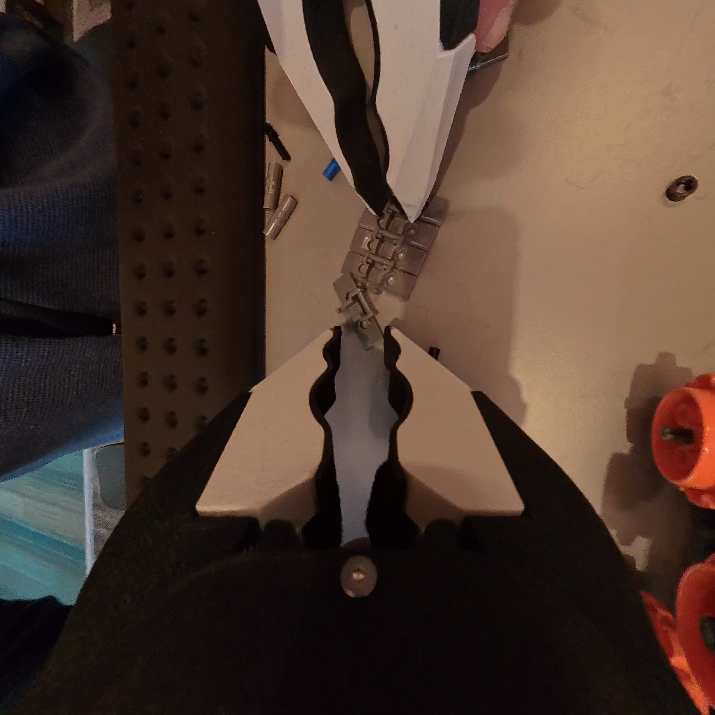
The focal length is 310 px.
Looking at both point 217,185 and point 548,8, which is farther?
point 217,185

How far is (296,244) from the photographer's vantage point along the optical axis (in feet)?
0.569

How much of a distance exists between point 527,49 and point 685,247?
0.335 ft

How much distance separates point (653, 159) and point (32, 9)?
7.922 feet

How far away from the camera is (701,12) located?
10.9cm

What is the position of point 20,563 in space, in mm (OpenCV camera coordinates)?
(-1872, 1143, 1758)

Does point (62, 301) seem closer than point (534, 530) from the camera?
No

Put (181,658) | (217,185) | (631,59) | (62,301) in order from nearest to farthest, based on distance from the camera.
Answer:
(181,658), (631,59), (217,185), (62,301)

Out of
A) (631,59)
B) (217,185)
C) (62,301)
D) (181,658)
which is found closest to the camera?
(181,658)

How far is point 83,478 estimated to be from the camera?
60.38 inches

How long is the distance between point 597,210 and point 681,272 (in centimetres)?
3.8

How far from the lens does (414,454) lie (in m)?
0.074

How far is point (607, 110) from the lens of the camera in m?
0.120

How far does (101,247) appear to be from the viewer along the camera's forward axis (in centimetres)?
21.8

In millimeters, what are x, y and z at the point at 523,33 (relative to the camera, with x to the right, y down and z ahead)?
(69, -134, 130)

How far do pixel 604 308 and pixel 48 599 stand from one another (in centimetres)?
41.1

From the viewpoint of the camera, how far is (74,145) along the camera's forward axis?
214mm

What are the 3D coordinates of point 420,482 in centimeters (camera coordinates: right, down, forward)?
(1.4, 2.7, 6.8)

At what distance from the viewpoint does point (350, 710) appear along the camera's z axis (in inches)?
1.46

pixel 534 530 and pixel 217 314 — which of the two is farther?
pixel 217 314

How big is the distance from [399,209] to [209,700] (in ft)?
0.520

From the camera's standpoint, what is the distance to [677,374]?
116mm

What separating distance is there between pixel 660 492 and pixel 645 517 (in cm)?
1.2
